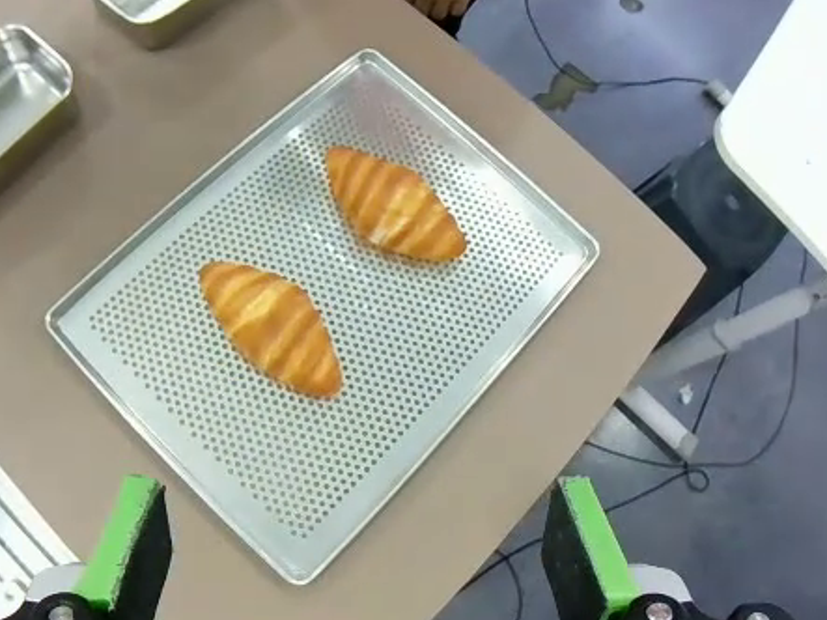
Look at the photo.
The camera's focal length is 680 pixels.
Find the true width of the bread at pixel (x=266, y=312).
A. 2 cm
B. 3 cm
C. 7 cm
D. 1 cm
C.
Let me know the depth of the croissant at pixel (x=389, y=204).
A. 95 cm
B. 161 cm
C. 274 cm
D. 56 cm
D.
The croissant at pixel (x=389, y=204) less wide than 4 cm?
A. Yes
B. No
B.
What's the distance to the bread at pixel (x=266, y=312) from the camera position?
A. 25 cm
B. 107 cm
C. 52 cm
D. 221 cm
C.
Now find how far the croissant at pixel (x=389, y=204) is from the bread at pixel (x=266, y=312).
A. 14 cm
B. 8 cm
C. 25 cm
A.
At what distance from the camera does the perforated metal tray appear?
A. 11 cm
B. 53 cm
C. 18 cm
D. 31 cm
B.
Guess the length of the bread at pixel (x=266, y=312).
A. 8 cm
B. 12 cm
B.
